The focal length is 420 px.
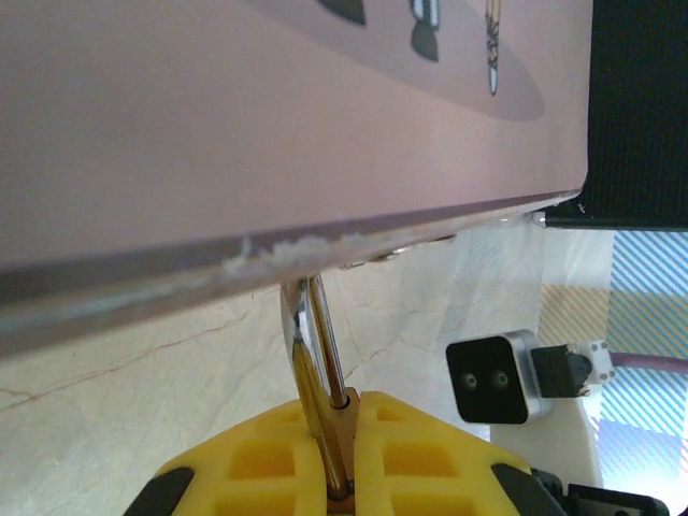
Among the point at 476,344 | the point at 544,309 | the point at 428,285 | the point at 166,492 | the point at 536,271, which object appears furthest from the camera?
the point at 544,309

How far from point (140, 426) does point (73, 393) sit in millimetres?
21

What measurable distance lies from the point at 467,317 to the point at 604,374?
5.07 inches

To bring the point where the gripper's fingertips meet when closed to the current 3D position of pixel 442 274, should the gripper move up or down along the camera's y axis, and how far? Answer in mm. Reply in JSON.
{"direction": "up", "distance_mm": 25}

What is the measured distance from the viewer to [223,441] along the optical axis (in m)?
0.070

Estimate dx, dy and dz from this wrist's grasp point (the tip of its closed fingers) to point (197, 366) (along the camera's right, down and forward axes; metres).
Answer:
(-0.043, -0.004, 0.032)

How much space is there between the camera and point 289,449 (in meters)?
0.069

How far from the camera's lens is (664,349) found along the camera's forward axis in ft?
1.739

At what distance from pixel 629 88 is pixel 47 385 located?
0.479m

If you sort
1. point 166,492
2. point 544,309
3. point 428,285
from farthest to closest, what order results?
point 544,309 > point 428,285 > point 166,492

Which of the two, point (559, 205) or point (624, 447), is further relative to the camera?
point (624, 447)

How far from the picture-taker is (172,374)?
11.8cm

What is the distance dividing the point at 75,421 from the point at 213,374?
0.130 ft

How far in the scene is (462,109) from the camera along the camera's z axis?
0.088 meters

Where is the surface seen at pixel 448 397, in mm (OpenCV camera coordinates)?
(80, 99, 302)

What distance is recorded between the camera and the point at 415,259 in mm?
241

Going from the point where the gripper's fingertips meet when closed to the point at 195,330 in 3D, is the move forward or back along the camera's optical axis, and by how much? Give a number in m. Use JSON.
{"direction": "forward", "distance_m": 0.031}

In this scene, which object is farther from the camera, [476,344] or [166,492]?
[476,344]

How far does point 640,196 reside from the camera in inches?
15.00

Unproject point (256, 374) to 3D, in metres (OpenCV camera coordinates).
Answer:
(-0.028, 0.040, 0.145)

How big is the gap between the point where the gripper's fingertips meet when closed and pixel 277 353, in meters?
0.064

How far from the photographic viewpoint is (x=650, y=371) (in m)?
0.538

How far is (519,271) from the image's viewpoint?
0.452 metres

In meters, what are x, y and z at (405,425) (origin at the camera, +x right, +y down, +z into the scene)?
(0.012, 0.030, 0.075)

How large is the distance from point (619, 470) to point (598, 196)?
393mm

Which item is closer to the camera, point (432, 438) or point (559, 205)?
point (432, 438)

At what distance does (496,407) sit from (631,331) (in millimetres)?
472
